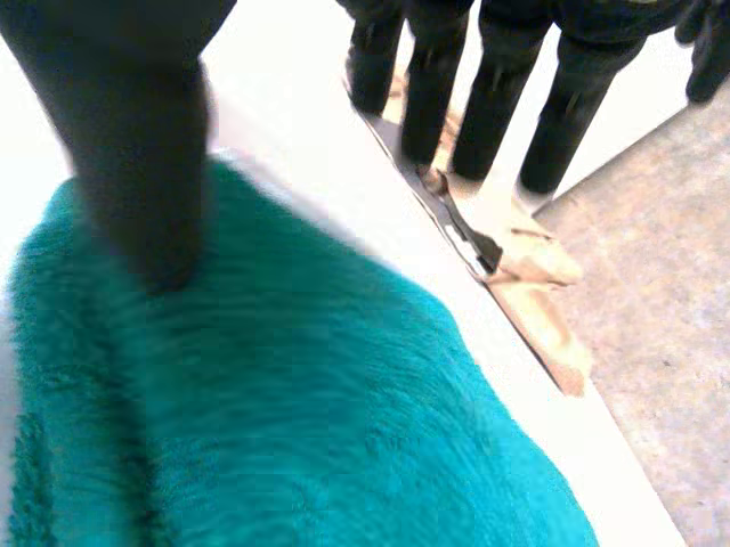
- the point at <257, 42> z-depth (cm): 42.0
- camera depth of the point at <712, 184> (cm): 67.4
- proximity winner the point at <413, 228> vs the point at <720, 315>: point at <413, 228>
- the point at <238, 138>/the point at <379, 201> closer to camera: point at <238, 138>
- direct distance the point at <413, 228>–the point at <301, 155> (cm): 13.9
